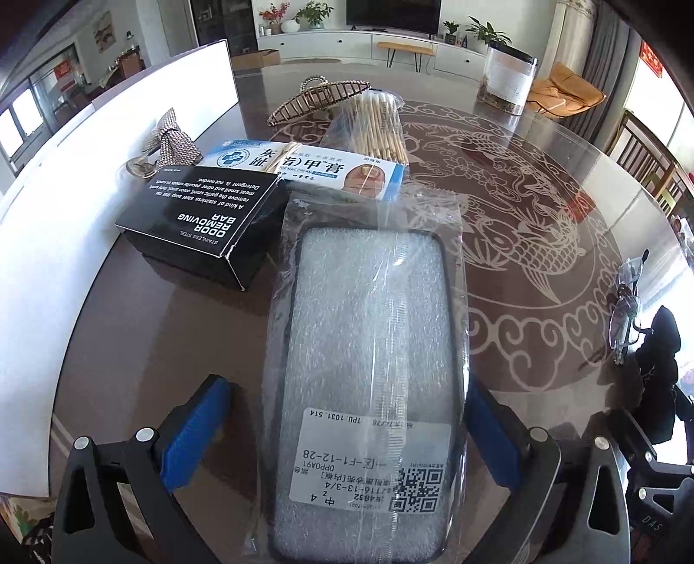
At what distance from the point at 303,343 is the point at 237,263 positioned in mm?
50

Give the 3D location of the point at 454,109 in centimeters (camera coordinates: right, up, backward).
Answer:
(14.9, 24.9, -25.8)

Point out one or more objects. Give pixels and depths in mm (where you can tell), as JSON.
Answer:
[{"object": "bagged phone case", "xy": [369, 347], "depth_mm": 102}, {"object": "black odor-bar box", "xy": [200, 217], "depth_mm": 117}, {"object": "gold hair clip", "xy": [321, 98], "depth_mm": 214}, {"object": "glittery bow", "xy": [171, 145], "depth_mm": 145}, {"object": "white board", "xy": [87, 143]}, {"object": "blue-white nail cream box", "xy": [312, 169], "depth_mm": 147}]

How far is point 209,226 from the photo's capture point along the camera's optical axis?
0.372 feet

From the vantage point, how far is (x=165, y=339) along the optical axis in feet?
0.409

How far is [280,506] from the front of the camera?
76 millimetres

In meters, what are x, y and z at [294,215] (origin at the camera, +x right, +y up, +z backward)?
(-0.025, 0.045, -0.137)

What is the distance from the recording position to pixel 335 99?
0.213m

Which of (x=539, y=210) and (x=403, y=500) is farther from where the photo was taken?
(x=539, y=210)

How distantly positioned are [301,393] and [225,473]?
2.29 inches

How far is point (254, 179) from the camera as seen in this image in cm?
12.8

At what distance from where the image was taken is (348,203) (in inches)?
5.37

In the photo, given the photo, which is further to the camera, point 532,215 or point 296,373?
point 532,215

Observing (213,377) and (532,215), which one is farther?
(532,215)

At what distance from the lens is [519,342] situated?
12.1cm

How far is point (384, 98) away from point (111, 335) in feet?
0.993

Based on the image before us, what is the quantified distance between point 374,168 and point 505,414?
14.5 centimetres

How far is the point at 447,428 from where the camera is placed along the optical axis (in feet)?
0.288
